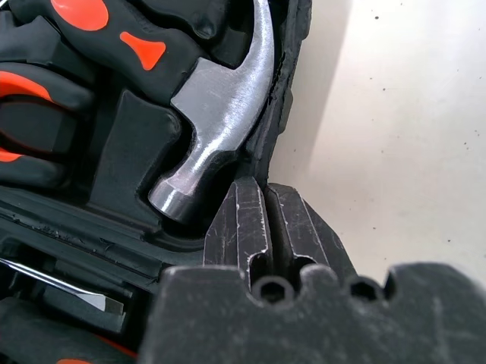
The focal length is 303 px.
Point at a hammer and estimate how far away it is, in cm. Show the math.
Location: (220, 106)
Opposite edges: (180, 89), (253, 127)
Span in the image = √((253 - 180)² + (127 - 89)²) = 82 px
Physical span ≈ 3.3 cm
Distance from the camera = focal length · physical span / span in the image = 303 · 3.3 / 82 = 12.2 cm
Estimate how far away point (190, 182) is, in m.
0.11
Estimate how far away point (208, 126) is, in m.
0.11
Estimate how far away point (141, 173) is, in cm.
11.8
